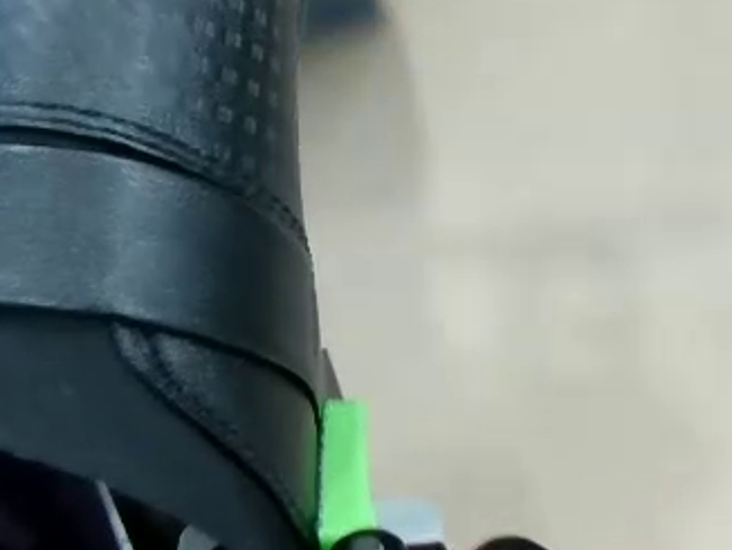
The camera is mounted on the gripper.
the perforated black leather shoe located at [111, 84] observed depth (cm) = 9.9
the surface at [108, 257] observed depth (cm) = 9.2
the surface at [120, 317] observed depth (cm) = 9.2
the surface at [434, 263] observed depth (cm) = 35.9
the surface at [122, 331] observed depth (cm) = 9.2
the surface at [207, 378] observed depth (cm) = 9.7
